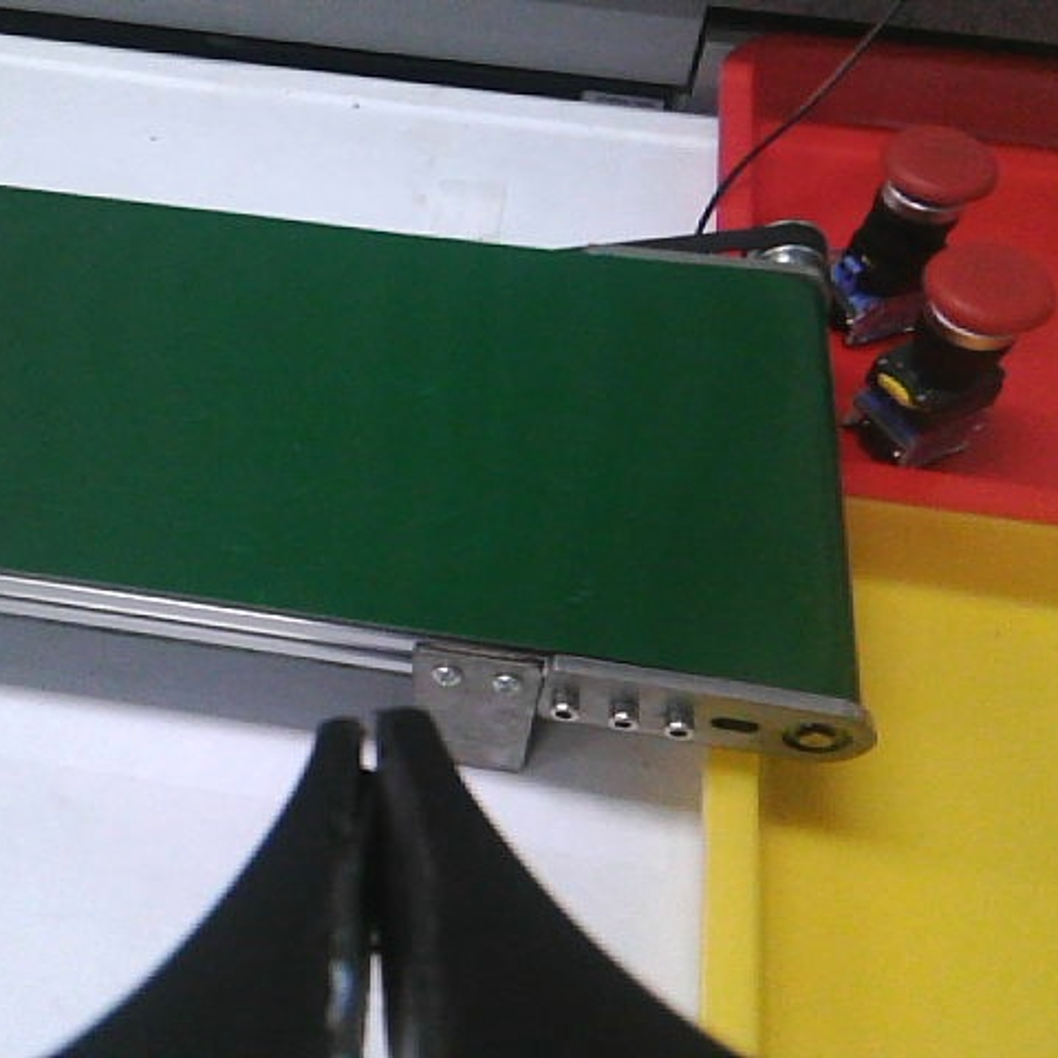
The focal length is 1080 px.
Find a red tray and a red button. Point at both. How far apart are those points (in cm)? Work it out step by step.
Red tray: at (1034, 219), depth ≈ 46.8 cm
Red button: at (942, 166), depth ≈ 37.3 cm
Difference across the image ≈ 9.0 cm
Depth difference = 46.8 − 37.3 = 9.5 cm
Straight-line distance = √(difference across the image² + depth difference²) = √(9.0² + 9.5²) = 13.1 cm
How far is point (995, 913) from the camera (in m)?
0.301
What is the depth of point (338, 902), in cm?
7.9
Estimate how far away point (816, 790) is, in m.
0.322
